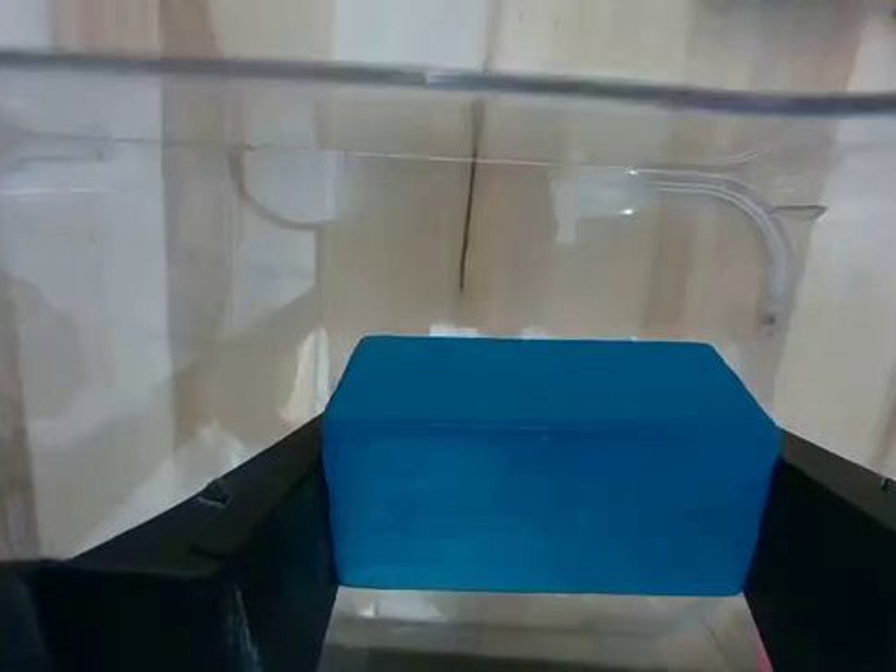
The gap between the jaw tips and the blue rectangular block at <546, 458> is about 3 centimeters.
